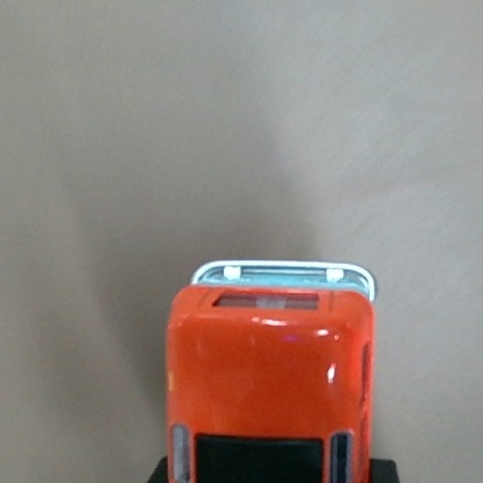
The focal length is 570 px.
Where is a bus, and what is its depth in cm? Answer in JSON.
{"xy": [271, 337], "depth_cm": 12.0}
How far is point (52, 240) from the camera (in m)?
0.214
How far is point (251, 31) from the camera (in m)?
0.208
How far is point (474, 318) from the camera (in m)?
0.226
